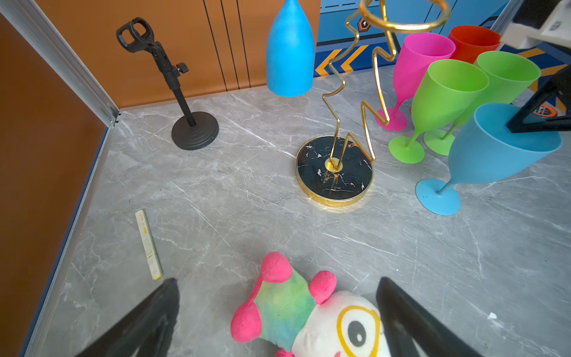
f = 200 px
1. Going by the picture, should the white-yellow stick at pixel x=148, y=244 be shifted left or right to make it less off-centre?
right
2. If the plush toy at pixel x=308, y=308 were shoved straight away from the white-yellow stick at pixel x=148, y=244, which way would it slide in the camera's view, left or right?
right
